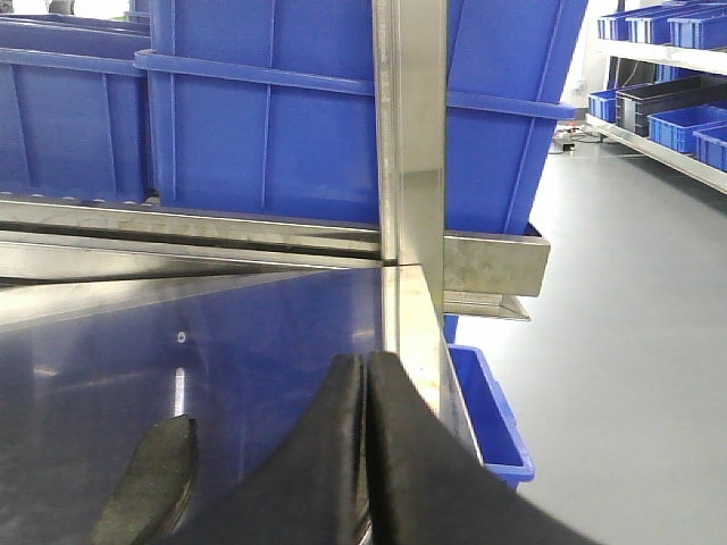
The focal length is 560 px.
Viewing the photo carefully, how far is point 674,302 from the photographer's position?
2.116m

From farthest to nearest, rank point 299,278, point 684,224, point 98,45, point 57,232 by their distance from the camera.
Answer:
point 684,224 → point 98,45 → point 57,232 → point 299,278

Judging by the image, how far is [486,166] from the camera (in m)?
0.650

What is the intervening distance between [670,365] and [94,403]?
1795 millimetres

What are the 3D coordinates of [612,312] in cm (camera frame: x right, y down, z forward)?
(90.9, 21.5, 206.5)

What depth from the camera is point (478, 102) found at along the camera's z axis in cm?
60.4

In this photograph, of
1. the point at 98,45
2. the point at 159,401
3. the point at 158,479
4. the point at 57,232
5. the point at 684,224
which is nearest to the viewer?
the point at 158,479

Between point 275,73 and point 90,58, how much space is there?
20.3cm

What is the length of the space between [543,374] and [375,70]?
144.4cm

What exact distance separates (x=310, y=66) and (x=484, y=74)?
0.187 metres

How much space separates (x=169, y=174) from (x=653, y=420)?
145.1 centimetres

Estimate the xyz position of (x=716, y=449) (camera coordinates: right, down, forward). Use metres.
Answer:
(0.888, 0.493, 1.427)

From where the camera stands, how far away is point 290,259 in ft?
1.977

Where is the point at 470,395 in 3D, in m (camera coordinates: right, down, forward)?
(0.219, 0.290, 1.151)

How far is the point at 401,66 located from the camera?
1.679 feet

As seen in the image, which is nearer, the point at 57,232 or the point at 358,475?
the point at 358,475

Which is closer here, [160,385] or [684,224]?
[160,385]

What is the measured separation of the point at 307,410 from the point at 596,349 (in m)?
1.945

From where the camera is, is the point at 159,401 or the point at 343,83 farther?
the point at 343,83

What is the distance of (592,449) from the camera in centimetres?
145.1

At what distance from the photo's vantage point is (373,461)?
0.300 ft

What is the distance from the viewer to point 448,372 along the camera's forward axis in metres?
0.413

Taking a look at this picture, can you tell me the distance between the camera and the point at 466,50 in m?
0.597
